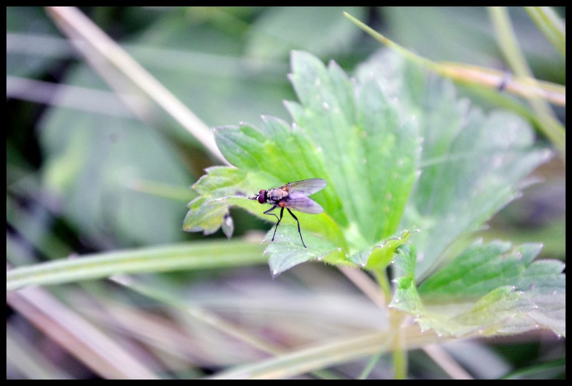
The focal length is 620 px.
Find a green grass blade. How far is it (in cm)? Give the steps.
Location: (138, 263)
Edges: (6, 276), (262, 249)
Size in pixels = √((262 - 6)² + (276 - 249)²) = 257 px
Physical size ≈ 2.9 cm
Depth = focal length × physical size / size in pixels = 620 × 2.9 / 257 = 7.0 cm
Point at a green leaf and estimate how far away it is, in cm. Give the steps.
Location: (326, 153)
Edges: (190, 203), (417, 144)
Size in pixels = √((417 - 190)² + (203 - 144)²) = 235 px
Physical size ≈ 2.4 cm
Depth = focal length × physical size / size in pixels = 620 × 2.4 / 235 = 6.3 cm
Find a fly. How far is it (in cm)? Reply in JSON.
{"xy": [292, 199], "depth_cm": 6.0}
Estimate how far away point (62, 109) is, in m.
0.10
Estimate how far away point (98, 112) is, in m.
0.10
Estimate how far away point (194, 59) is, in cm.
10.5
